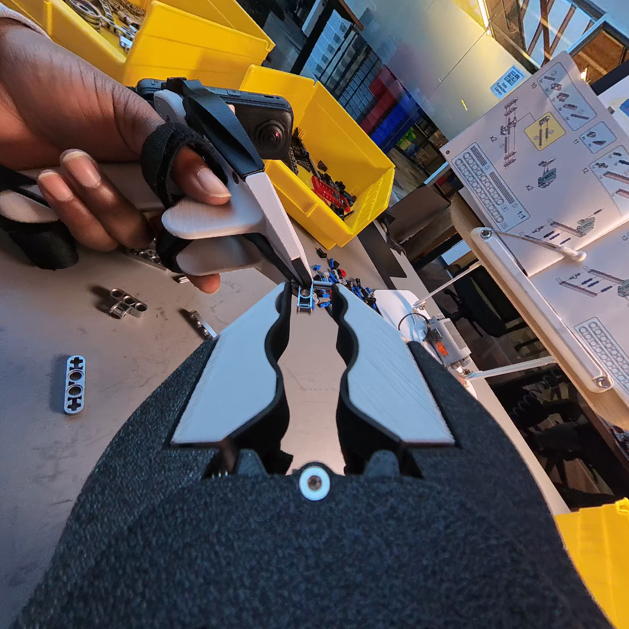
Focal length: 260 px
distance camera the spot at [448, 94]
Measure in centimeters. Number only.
360.3
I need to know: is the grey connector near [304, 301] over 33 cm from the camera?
No
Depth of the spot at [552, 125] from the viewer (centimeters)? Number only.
26.9
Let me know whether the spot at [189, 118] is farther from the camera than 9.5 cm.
Yes
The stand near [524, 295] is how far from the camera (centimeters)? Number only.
29.0
